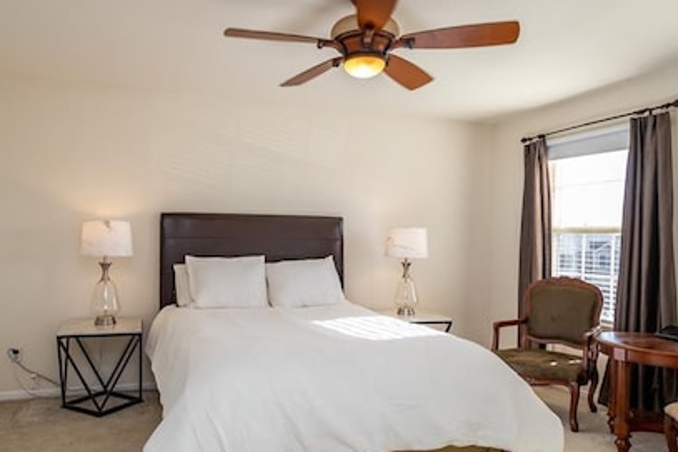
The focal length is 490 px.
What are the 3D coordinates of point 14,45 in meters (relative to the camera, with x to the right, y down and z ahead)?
(-2.17, -1.20, 3.12)

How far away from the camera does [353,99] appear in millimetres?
4536

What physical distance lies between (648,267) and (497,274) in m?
1.75

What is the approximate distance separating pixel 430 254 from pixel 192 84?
9.70 feet

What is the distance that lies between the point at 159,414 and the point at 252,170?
227 centimetres

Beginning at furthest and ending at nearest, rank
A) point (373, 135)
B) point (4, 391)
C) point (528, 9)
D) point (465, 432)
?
point (373, 135)
point (4, 391)
point (528, 9)
point (465, 432)

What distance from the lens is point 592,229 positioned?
451 cm

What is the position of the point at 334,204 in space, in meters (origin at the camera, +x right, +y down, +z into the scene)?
(-0.07, -0.20, 4.90)

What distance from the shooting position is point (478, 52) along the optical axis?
351cm

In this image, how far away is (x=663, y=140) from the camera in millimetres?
3816

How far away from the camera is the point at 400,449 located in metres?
2.32

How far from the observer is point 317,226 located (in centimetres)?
464

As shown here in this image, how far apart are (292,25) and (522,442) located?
2615 mm

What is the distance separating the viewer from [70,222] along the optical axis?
3886 mm

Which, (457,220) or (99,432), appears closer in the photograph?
(99,432)

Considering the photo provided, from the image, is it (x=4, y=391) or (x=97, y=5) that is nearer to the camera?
(x=97, y=5)

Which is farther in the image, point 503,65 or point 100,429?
point 503,65

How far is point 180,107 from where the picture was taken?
4.28 m

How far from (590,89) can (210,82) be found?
10.2ft

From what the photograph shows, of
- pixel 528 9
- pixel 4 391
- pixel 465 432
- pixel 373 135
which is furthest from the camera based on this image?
pixel 373 135

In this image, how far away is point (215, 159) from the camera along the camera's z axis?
173 inches

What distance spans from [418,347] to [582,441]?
1.61 m

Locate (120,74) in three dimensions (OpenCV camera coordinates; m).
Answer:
(-1.71, -1.18, 3.73)
